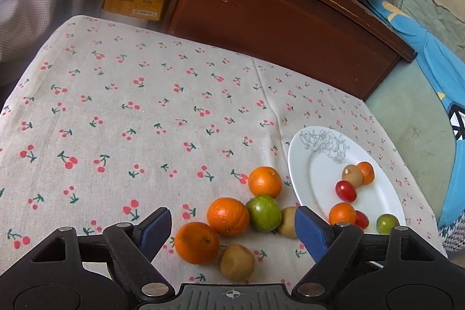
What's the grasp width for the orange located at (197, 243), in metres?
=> Just about 0.031 metres.
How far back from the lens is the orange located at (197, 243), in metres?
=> Roughly 0.169 metres.
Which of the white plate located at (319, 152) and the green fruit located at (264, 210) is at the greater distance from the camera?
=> The white plate is the more distant one.
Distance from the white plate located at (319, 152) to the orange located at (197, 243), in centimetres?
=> About 21.4 centimetres, straight-line.
